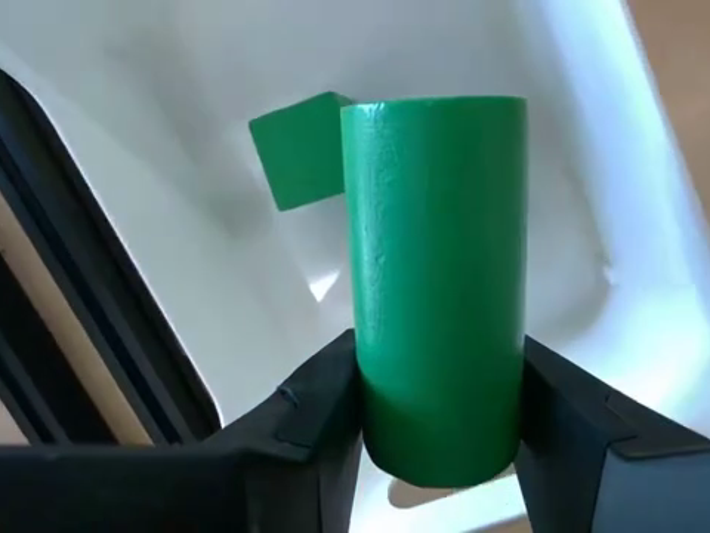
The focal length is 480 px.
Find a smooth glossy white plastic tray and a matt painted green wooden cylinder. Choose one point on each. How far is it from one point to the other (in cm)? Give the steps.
Smooth glossy white plastic tray: pixel (148, 73), depth ≈ 17.9 cm
Matt painted green wooden cylinder: pixel (432, 148), depth ≈ 6.9 cm
Offset across the image ≈ 11.3 cm
Depth offset = 17.9 - 6.9 = 11.0 cm
Straight-line distance = √(offset across the image² + depth offset²) = √(11.3² + 11.0²) = 15.8 cm
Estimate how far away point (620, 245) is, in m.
0.18
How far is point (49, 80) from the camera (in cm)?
14.1
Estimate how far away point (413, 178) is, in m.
0.07
